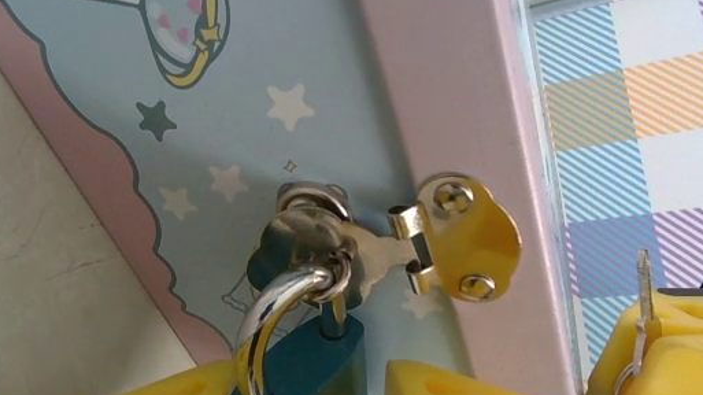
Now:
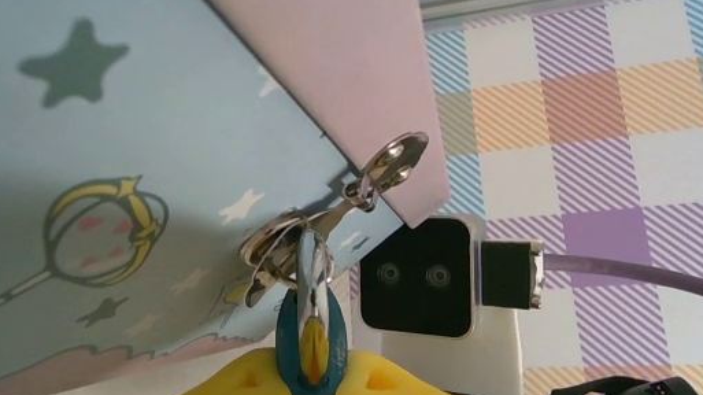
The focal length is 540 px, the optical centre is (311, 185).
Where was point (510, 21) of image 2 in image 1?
out of view
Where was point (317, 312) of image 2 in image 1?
moved
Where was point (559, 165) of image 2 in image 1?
out of view
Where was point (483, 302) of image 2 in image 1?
out of view
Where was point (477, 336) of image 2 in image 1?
out of view
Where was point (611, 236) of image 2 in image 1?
out of view
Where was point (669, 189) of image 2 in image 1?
out of view
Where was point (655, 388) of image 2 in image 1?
out of view
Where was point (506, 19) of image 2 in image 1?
out of view
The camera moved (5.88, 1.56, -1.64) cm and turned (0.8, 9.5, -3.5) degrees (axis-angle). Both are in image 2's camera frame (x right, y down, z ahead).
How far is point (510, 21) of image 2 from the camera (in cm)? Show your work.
Match in image 1: out of view, so can't triangulate
Depth by eye ≈ 71.6 cm
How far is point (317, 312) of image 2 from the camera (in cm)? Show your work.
Match in image 1: it moved, so can't triangulate
Depth by eye ≈ 8.2 cm
